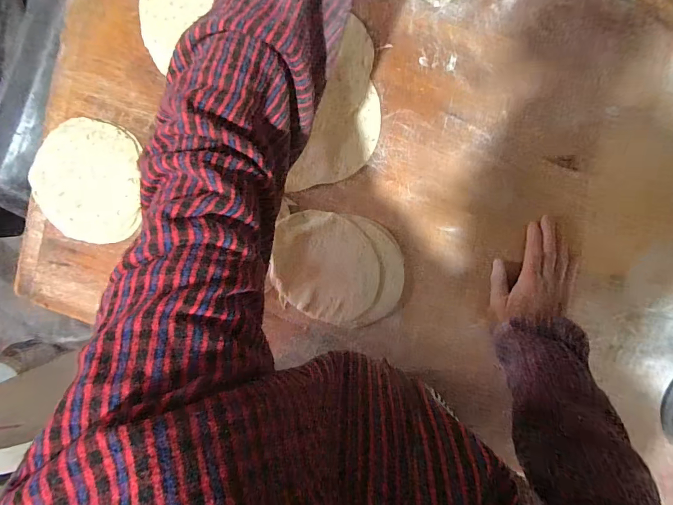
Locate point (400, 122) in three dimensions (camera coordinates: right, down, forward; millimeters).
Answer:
(83, -169, 480)

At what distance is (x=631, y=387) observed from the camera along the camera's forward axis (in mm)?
498

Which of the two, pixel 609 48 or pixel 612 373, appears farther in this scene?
pixel 612 373

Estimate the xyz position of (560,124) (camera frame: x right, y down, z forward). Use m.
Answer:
(0.287, -0.163, 0.472)

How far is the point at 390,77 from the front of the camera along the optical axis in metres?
0.474

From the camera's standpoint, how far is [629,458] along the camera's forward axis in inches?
13.30

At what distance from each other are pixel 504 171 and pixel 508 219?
0.063 metres

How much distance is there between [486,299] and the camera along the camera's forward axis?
1.629 feet

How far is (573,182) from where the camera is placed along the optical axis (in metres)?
0.476

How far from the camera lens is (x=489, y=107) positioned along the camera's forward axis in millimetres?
473

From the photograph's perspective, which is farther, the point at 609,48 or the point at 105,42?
the point at 105,42

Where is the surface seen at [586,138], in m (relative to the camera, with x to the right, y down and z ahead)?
(0.318, -0.145, 0.469)

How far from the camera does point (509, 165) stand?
18.74 inches

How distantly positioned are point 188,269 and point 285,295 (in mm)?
325

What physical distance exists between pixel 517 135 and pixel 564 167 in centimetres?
7.4

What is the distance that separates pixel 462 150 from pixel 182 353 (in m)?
0.423

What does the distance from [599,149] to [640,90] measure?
0.081m

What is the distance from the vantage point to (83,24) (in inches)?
19.92

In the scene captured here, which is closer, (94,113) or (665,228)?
(665,228)

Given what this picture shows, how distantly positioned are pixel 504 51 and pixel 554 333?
0.352 metres

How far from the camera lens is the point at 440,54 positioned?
0.467 m
